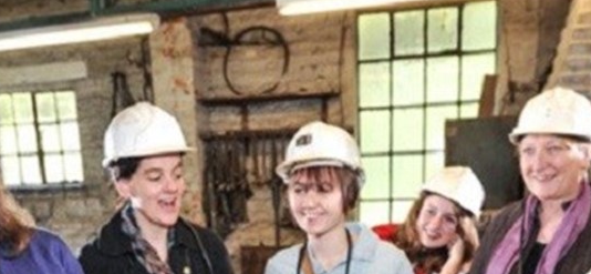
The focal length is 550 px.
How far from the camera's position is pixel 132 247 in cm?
233

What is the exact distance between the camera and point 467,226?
3.17 metres

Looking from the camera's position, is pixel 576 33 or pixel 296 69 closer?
pixel 576 33

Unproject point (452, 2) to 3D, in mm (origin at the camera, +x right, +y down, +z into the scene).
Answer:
(1894, -1617, 6836)

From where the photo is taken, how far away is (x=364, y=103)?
7114 millimetres

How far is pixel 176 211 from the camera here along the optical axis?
2.43m

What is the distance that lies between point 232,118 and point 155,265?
502 cm

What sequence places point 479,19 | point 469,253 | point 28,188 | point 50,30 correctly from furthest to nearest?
point 28,188, point 479,19, point 50,30, point 469,253

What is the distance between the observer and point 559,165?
2.50m

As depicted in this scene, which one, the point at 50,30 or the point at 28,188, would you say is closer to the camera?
the point at 50,30

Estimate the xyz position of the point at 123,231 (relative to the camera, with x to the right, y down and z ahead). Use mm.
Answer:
(-752, 411, 2377)

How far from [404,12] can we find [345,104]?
4.44 ft

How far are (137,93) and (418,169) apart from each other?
12.7ft

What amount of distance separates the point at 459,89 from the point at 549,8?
1307mm

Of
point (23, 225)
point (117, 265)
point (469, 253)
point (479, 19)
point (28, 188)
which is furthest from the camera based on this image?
point (28, 188)

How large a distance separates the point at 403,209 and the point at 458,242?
4143mm

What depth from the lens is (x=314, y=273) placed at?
2.27 meters

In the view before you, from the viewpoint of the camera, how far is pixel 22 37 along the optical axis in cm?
460

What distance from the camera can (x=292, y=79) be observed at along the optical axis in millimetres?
7127

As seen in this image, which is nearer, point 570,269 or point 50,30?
point 570,269

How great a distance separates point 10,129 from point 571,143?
7.98m

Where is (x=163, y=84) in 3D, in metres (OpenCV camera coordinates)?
(-1.68, -0.66, 7.00)

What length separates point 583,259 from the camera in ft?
7.52
